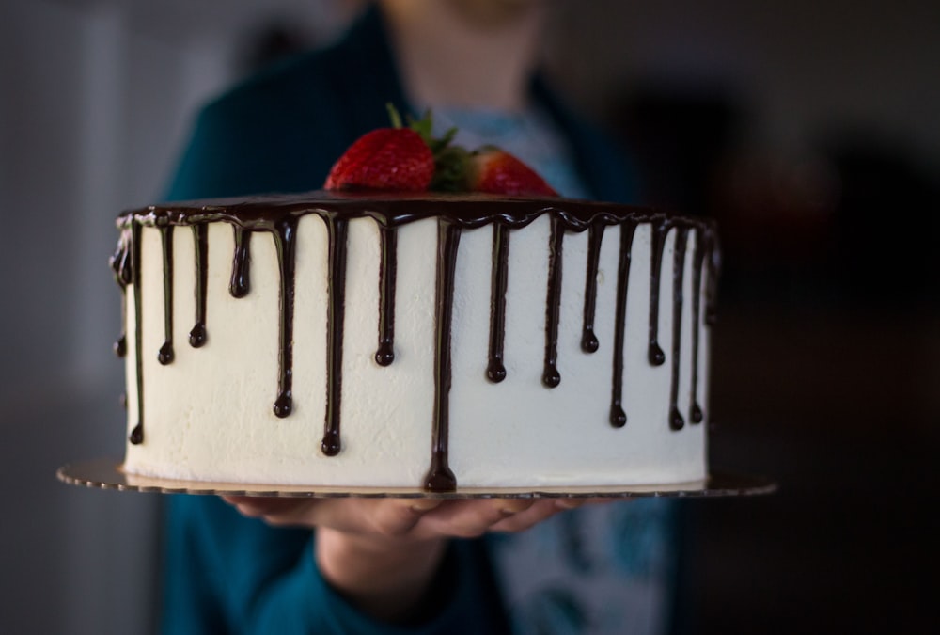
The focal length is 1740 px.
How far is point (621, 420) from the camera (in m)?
0.622
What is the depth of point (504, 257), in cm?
60.2
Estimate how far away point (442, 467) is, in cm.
59.8
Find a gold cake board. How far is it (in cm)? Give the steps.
Position in the image: (209, 487)
Opposite edges: (62, 476), (773, 487)
Span in pixels = sqrt((773 - 62)^2 + (487 - 476)^2) = 711 px
Real span: about 24.7 cm
Distance = focal length * real span / span in pixels = 1740 * 24.7 / 711 = 60.4 cm
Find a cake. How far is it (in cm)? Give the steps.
Position in the image: (417, 341)
Opposite edges: (121, 337), (704, 346)
Span in pixels = sqrt((704 - 121)^2 + (346 - 337)^2) = 583 px
Real span: about 20.4 cm
Distance = focal length * real span / span in pixels = 1740 * 20.4 / 583 = 60.9 cm
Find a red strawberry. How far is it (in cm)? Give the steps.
Position in the image: (384, 163)
Opposite edges: (330, 171), (433, 155)
Span in pixels = sqrt((433 - 330)^2 + (171 - 155)^2) = 104 px
Real span: about 3.8 cm
Distance = focal length * real span / span in pixels = 1740 * 3.8 / 104 = 63.6 cm
